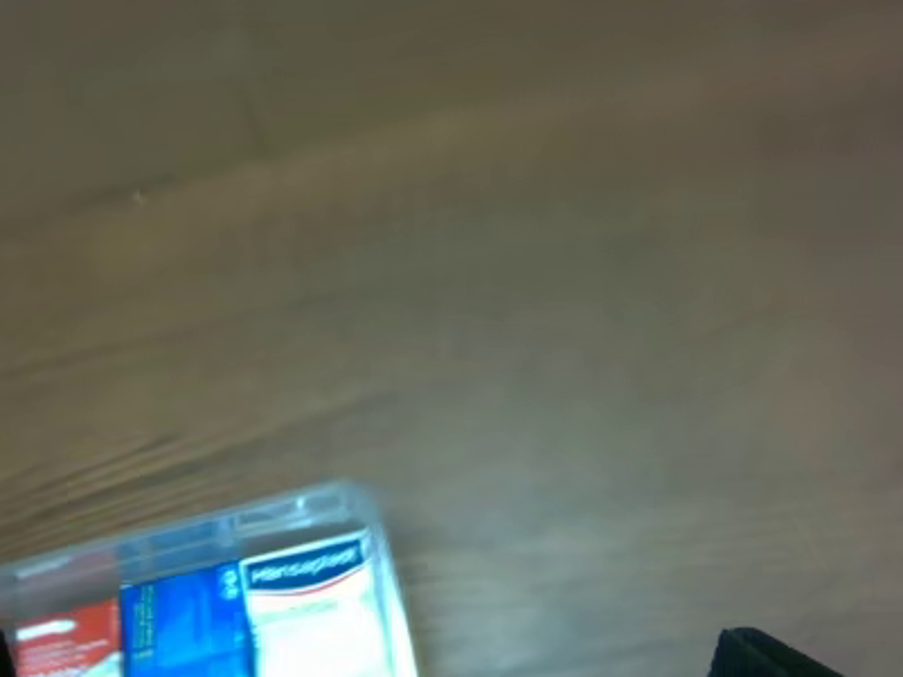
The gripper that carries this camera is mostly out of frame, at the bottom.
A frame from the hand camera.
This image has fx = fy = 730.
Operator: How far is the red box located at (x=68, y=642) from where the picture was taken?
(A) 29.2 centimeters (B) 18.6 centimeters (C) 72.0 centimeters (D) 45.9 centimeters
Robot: D
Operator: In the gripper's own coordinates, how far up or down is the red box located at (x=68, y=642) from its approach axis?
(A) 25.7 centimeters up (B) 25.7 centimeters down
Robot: B
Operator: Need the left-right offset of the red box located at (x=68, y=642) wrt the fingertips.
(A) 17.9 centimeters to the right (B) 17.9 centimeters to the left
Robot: B
